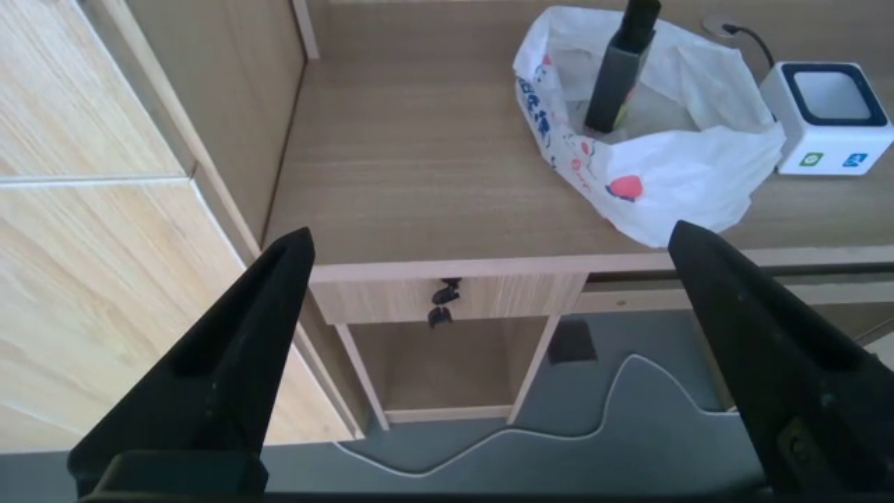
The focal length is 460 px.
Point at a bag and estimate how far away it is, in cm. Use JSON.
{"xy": [657, 154], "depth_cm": 37.1}
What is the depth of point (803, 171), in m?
0.50
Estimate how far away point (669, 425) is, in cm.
103.7
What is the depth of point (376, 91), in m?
0.57
